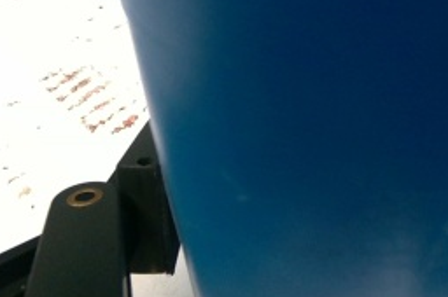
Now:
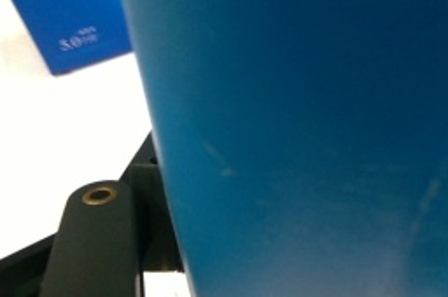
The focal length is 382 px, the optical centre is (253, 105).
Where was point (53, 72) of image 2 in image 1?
out of view
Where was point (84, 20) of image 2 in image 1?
out of view
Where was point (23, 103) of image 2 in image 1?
out of view
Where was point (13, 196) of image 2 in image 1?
out of view
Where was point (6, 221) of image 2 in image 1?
out of view
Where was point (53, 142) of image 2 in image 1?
out of view
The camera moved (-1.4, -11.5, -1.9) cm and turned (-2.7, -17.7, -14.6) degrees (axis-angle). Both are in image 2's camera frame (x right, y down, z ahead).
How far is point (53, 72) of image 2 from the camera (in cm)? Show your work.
Same point in image 1: out of view, so can't triangulate
Depth by eye ≈ 35.5 cm
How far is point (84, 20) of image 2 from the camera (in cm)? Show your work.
Same point in image 1: out of view, so can't triangulate
Depth by eye ≈ 33.7 cm
